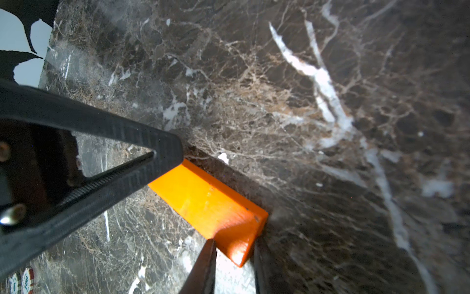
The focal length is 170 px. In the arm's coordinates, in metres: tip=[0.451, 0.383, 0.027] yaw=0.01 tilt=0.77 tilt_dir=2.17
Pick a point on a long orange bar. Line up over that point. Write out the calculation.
Long orange bar: at (227, 218)
Going straight down, the gripper lands at: (233, 245)
Gap right in the image ≈ -0.002 m
Gap up in the image ≈ 0.014 m
Image right, in the arm's axes = (cos(yaw), sin(yaw)) = (cos(0.01), sin(0.01)) = (1.000, 0.010)
Image up, in the arm's axes = (-sin(yaw), cos(yaw)) = (-0.010, 1.000)
Move = gap right × image right + gap up × image up = -0.002 × (1.000, 0.010) + 0.014 × (-0.010, 1.000) = (-0.002, 0.014) m
Goal = tip + move = (0.451, 0.383) + (-0.002, 0.014) = (0.449, 0.397) m
Length of the move = √((-0.002)² + 0.014²) = 0.014 m
Lined up before the move (within 0.02 m)? 0.014 < 0.02, so yes
